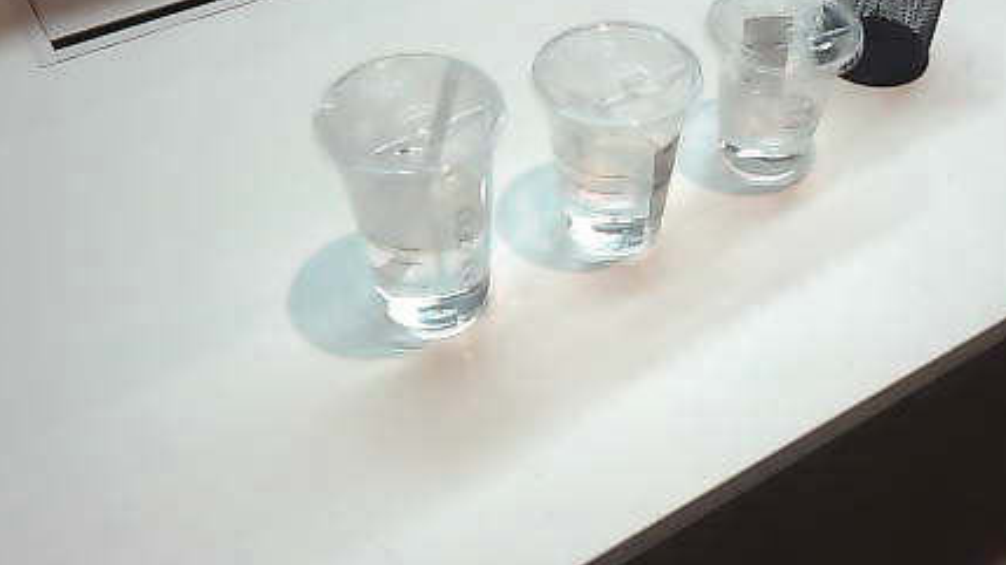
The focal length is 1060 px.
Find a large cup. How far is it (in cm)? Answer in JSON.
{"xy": [409, 120], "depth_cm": 54.0}
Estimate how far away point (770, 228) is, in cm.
68.7
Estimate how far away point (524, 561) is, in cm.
53.0
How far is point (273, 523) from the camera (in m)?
0.543
